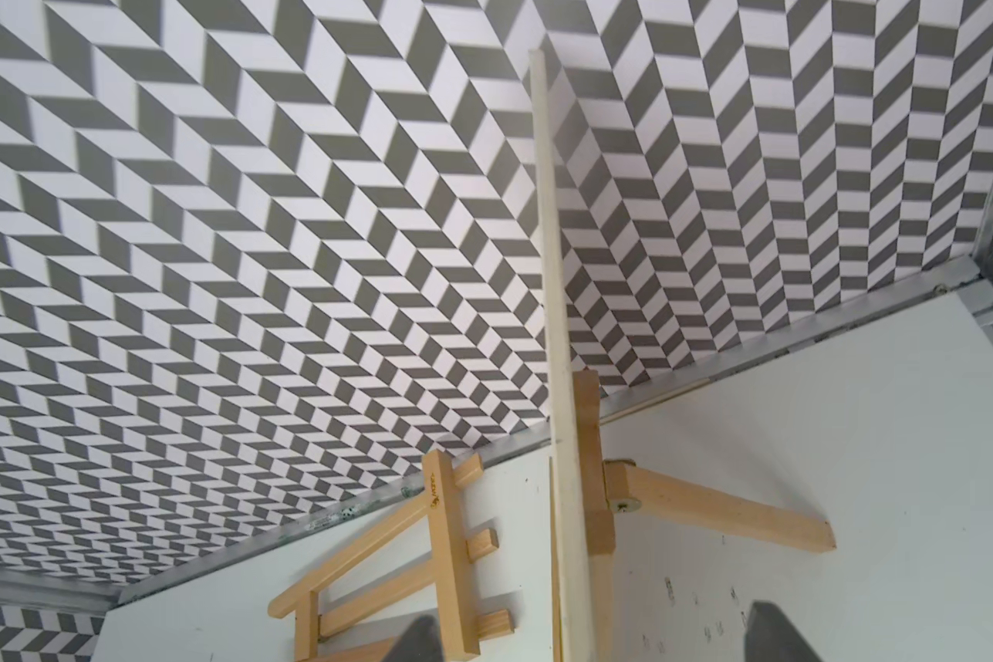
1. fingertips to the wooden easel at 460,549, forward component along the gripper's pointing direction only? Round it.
0.30m.
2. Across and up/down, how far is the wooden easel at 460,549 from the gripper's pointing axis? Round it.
Left by 0.09m, down by 0.32m.
